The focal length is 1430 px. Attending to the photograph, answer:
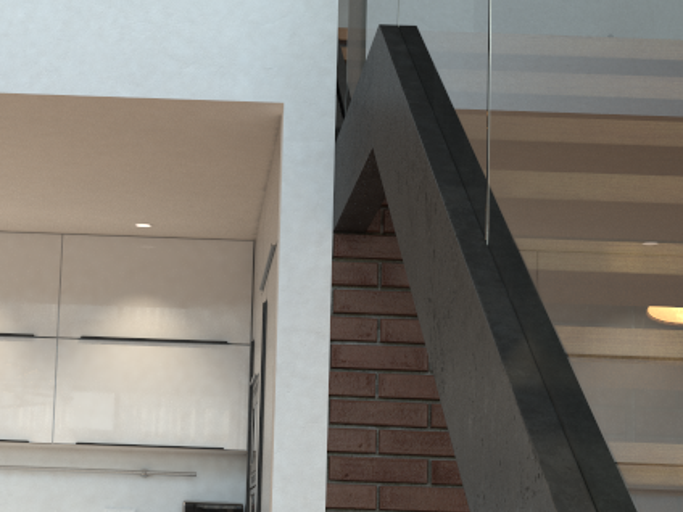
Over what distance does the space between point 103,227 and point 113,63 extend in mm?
1937

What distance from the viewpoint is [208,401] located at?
20.6ft

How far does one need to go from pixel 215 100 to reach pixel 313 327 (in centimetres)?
76

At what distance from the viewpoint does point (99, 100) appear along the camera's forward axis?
14.4 feet

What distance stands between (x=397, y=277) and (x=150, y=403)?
2.24 metres

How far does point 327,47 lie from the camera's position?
4451mm

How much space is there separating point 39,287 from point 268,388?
198cm

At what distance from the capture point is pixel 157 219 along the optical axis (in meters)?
6.05

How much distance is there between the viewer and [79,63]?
437cm

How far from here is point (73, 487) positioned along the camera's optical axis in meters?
6.45

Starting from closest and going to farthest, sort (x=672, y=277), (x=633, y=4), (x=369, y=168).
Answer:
(x=672, y=277) → (x=633, y=4) → (x=369, y=168)

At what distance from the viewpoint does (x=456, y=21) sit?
2.58 m

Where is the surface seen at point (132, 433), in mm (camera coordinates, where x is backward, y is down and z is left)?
(-6216, 783, 918)

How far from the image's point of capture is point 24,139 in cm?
483

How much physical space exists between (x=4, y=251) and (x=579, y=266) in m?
4.97

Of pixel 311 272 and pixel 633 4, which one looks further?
pixel 311 272

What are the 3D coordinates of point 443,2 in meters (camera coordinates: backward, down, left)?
(-2.73, -0.47, -0.19)

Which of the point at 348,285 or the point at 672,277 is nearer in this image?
the point at 672,277

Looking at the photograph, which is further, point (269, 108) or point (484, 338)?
point (269, 108)

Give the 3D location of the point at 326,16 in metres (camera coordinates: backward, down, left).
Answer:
(-4.47, -0.73, 0.05)

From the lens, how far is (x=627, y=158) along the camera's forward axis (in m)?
1.51

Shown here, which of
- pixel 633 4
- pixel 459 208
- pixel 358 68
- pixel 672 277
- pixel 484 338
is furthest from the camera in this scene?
pixel 358 68

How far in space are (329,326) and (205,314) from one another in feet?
7.03
